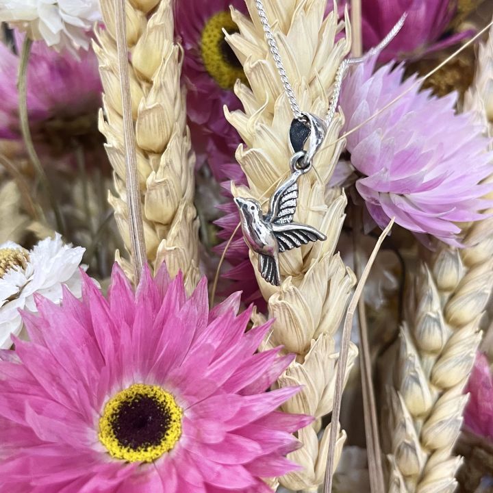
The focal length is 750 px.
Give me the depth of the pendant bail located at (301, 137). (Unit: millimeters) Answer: Roughly 107 millimeters.
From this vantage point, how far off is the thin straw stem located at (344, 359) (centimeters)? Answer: Roughly 10.8 centimeters.
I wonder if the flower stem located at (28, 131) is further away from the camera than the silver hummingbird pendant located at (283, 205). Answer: Yes.
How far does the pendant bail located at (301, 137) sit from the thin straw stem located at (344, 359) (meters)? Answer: Roughly 0.033 meters.
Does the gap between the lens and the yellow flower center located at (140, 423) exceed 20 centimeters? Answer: No.
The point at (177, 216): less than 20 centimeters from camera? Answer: Yes.
